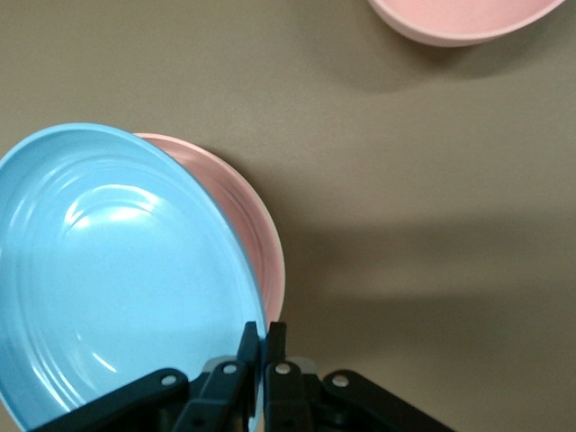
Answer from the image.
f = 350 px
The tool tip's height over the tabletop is 11.0 cm.
